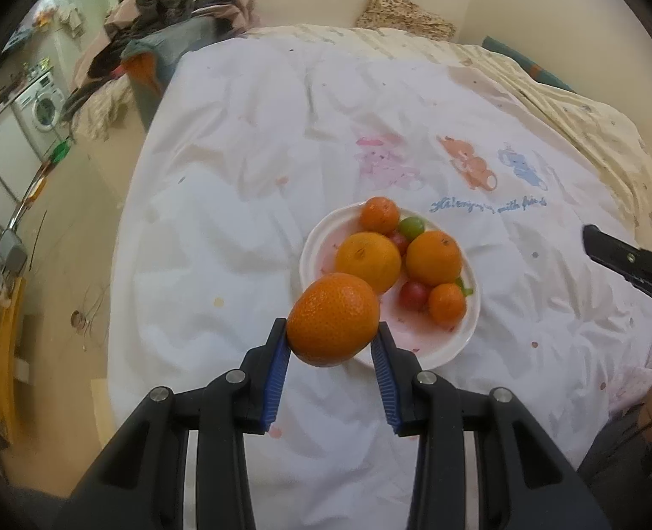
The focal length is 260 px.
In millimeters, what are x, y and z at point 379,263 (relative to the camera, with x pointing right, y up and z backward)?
(47, 1, -228)

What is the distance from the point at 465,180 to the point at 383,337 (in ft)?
1.207

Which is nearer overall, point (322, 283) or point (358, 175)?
point (322, 283)

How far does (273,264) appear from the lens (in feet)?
0.844

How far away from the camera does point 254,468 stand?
15.2cm

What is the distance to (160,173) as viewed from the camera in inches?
11.36

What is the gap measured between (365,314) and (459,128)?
1.714ft

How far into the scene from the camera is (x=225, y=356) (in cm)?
20.4

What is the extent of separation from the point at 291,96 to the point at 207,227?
32.2cm

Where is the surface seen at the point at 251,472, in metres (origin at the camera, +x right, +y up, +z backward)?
(-0.059, -0.161, -0.150)

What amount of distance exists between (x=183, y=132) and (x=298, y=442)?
40.8 centimetres

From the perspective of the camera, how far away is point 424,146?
385 mm

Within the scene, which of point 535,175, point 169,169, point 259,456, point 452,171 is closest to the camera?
point 259,456

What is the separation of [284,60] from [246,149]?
376 mm

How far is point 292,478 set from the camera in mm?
151

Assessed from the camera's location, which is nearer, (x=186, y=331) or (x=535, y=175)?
(x=186, y=331)

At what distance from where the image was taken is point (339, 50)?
0.605 metres

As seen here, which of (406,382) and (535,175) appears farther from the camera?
(535,175)

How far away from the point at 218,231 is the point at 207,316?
94 mm

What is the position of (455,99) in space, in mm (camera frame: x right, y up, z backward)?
(330, 422, -511)

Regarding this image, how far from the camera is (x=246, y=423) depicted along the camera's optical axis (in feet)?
0.211

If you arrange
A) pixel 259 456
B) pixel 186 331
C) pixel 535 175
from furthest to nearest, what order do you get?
1. pixel 535 175
2. pixel 186 331
3. pixel 259 456

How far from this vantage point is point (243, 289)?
0.240 meters
